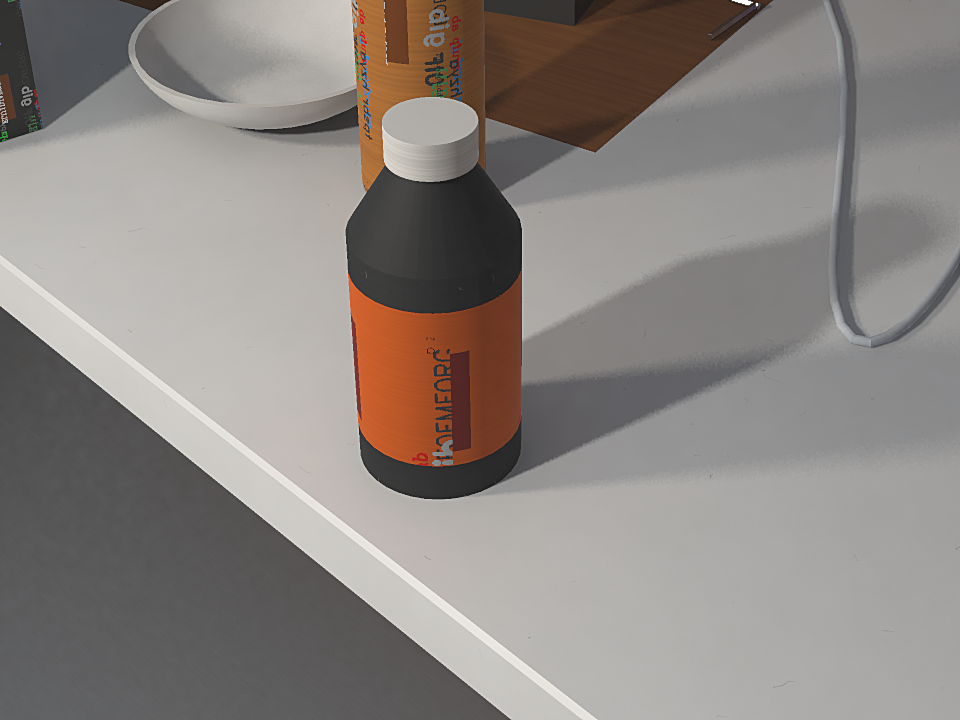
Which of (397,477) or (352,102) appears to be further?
(352,102)

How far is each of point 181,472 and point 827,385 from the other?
118.2 centimetres

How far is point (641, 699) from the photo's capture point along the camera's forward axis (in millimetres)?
545

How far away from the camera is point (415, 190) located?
0.56 meters

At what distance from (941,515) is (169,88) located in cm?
38.4

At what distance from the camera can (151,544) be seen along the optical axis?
1685 mm

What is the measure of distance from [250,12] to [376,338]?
342mm

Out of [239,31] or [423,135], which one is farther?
[239,31]

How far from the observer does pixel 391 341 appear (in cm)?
58.1

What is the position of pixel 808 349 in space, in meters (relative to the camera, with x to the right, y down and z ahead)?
(0.124, -0.004, 0.683)

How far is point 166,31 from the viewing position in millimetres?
852

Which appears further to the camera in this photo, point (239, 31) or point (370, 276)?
point (239, 31)

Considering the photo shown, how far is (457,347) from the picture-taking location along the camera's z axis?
1.902 ft

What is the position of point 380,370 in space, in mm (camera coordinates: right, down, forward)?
(-33, 3, 592)

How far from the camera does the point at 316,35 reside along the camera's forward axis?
2.862 feet

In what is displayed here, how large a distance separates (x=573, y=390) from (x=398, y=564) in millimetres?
110

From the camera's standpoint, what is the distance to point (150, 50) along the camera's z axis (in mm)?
838

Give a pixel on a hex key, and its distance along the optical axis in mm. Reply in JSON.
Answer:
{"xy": [735, 18], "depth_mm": 893}
